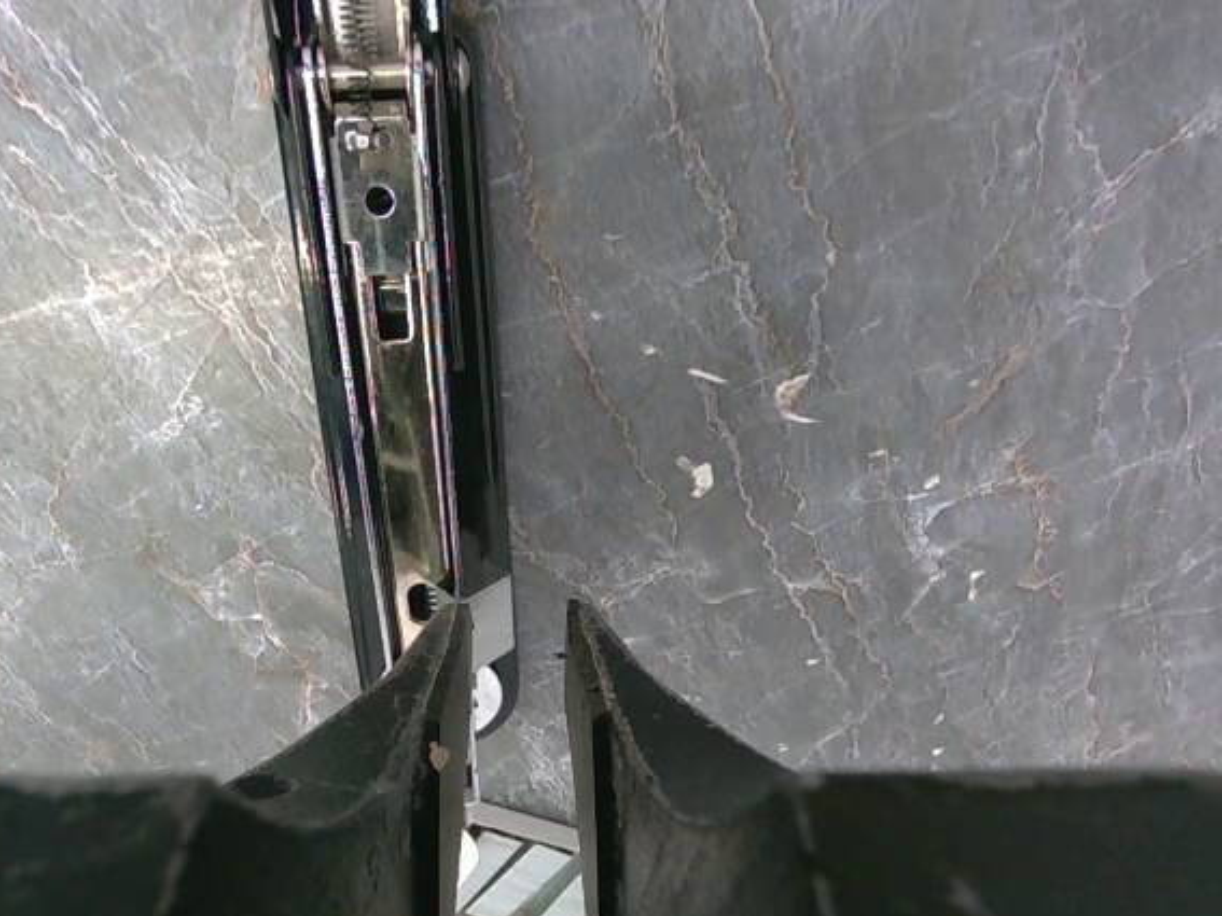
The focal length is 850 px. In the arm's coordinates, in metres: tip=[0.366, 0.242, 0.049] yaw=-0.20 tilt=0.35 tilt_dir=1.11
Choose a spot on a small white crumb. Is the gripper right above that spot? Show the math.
Small white crumb: at (701, 473)
Where the gripper would land: (506, 563)
Error right in the picture ≈ 0.043 m
Error up in the picture ≈ 0.010 m
Picture right, in the arm's axes = (cos(yaw), sin(yaw)) = (cos(-0.20), sin(-0.20)) = (0.980, -0.199)
Picture up, in the arm's axes = (-sin(yaw), cos(yaw)) = (0.199, 0.980)
Move = error right × picture right + error up × picture up = 0.043 × (0.980, -0.199) + 0.010 × (0.199, 0.980) = (0.044, 0.001) m
New position = tip + move = (0.366, 0.242) + (0.044, 0.001) = (0.410, 0.243) m
Length of the move = √(0.044² + 0.001²) = 0.044 m
Lined up (within 0.02 m)? 0.044 ≥ 0.02, so no
